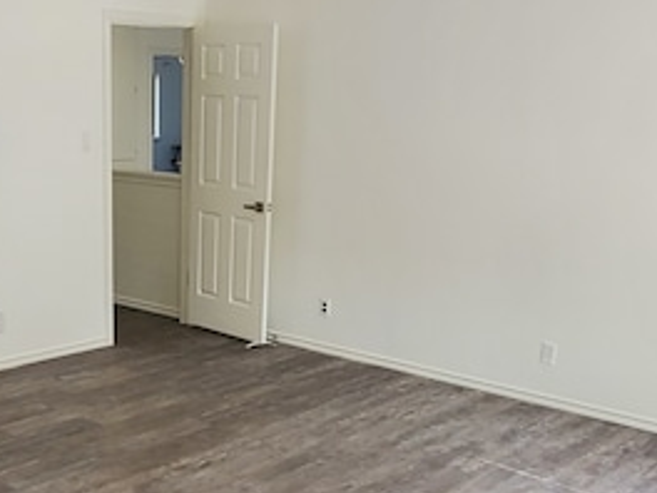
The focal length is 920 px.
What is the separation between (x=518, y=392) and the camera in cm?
539

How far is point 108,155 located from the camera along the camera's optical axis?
5.91m

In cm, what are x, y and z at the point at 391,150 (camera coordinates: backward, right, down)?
(-573, 35, -55)

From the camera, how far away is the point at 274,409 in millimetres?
4934

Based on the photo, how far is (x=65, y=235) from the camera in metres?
5.71

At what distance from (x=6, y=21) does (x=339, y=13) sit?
1960 mm

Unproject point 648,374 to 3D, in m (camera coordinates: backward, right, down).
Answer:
(-4.99, 1.61, 0.68)

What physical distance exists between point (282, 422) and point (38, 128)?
2313 millimetres

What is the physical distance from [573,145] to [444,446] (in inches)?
67.5

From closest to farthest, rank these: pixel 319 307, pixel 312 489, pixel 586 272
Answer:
pixel 312 489 → pixel 586 272 → pixel 319 307

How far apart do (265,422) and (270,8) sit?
278 centimetres

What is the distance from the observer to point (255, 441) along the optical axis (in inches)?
174

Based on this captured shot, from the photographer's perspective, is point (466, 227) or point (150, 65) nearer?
point (466, 227)

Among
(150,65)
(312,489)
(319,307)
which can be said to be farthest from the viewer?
(150,65)

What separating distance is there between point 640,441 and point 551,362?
2.18ft

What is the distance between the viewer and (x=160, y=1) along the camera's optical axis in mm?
6095

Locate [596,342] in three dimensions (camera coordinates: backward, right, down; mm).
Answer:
(-5128, 1383, 525)

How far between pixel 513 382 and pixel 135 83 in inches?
196

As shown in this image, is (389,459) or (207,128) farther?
(207,128)

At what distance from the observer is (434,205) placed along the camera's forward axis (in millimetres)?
5603

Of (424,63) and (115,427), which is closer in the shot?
(115,427)

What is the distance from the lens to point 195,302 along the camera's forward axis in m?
6.58

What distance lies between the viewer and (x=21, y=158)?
5.38 metres
